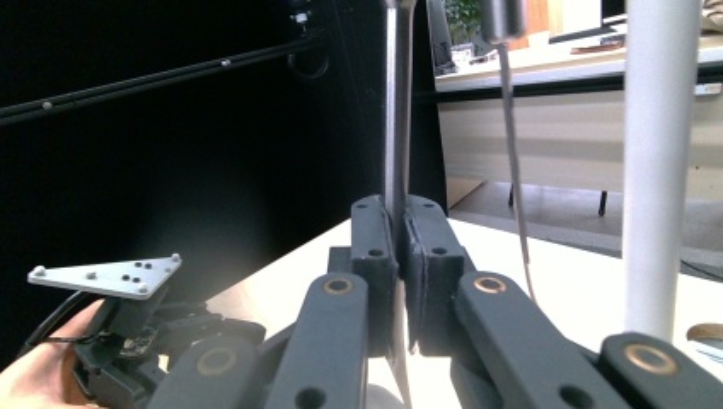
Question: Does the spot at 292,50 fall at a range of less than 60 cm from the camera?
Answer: no

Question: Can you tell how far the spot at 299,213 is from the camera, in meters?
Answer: Maybe 1.578 m.

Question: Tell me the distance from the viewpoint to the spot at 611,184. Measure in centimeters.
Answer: Somewhere near 130.7 cm.

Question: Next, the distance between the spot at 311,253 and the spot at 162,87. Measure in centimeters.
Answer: Straight line: 87.9 cm.

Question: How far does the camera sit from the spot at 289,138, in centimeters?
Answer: Somewhere near 149.3 cm.

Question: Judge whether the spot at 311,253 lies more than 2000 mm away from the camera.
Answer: no

